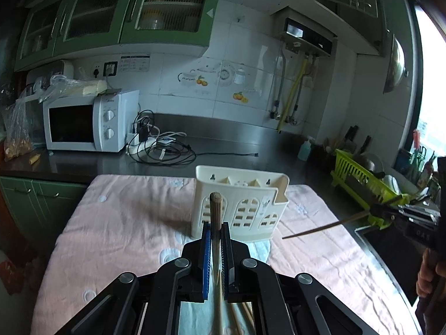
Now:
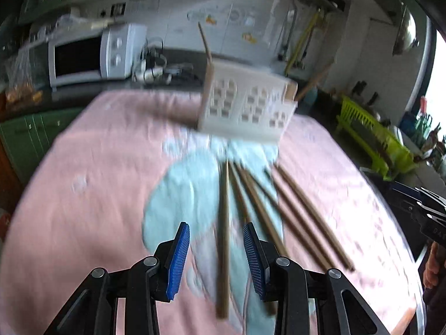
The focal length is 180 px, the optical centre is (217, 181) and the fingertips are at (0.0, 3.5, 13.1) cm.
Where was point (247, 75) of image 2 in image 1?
[236, 189]
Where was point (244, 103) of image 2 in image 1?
[234, 213]
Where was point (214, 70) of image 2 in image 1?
[202, 188]
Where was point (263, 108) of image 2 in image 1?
[254, 215]
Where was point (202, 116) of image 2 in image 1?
[195, 225]
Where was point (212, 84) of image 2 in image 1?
[202, 200]
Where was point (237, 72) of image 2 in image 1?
[226, 187]
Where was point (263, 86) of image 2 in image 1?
[254, 197]
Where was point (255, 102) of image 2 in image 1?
[245, 211]
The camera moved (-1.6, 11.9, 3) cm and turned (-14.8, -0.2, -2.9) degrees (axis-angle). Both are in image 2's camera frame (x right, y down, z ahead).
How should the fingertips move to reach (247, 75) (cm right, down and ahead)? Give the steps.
In image 1: (236, 189)
Lens distortion: too large to triangulate
Depth by eye ≈ 26.6 cm
Right of the camera ≈ 5.2 cm
Down from the camera ≈ -18.2 cm
From the fingertips = (right, down, depth) − fingertips = (5.2, -18.2, 26.6) − (0.0, 3.5, 13.1) = (5.2, -21.7, 13.5) cm
Between the fingers? no
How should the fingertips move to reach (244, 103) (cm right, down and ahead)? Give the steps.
In image 1: (234, 213)
Lens distortion: too large to triangulate
Depth by eye ≈ 30.6 cm
Right of the camera ≈ 5.0 cm
Down from the camera ≈ -14.4 cm
From the fingertips = (right, down, depth) − fingertips = (5.0, -14.4, 30.6) − (0.0, 3.5, 13.1) = (5.0, -17.9, 17.5) cm
Between the fingers? no
